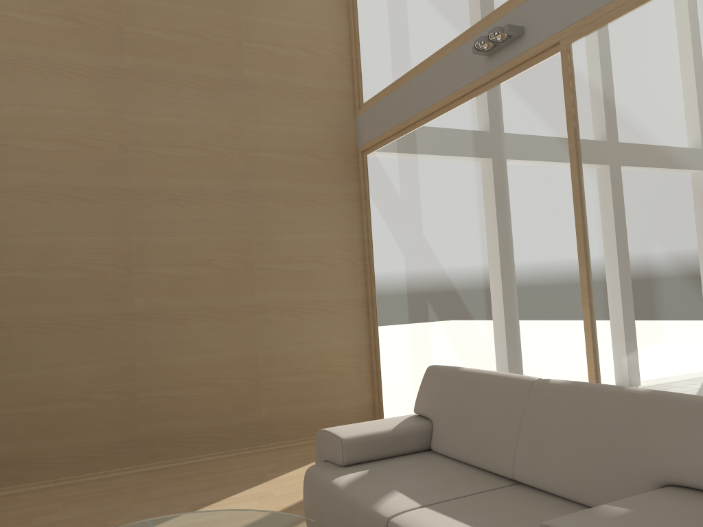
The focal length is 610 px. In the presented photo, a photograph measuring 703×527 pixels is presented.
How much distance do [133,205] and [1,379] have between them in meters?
1.61

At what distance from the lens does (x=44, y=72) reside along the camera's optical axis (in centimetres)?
473

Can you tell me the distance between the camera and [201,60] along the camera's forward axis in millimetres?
5278

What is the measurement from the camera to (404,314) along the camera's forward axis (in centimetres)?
523

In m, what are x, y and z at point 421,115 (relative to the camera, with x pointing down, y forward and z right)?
(-1.18, 4.84, 0.56)

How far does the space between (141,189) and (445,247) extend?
8.22ft

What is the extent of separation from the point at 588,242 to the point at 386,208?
2357mm

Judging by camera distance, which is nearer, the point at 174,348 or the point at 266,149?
the point at 174,348

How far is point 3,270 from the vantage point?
4.50 m

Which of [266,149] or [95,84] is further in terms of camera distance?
[266,149]

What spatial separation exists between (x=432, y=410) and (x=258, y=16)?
403 centimetres

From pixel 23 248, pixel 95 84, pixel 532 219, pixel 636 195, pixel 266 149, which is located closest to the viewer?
pixel 636 195

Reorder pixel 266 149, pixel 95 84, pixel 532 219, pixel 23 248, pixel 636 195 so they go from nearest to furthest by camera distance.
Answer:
pixel 636 195
pixel 532 219
pixel 23 248
pixel 95 84
pixel 266 149

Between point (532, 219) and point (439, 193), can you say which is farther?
point (439, 193)

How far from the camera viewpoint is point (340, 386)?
5.58m

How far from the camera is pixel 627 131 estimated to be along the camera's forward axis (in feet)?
10.2

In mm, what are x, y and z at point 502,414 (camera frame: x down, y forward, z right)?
(670, 2707, 673)

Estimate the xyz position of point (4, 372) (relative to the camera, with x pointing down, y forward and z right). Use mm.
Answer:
(795, 4447, -2535)

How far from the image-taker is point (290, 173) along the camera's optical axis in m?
5.55

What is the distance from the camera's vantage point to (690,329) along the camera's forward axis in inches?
112

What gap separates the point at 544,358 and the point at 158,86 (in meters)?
3.74

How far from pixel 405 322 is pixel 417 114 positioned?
1741 mm

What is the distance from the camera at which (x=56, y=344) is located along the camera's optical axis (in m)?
4.61
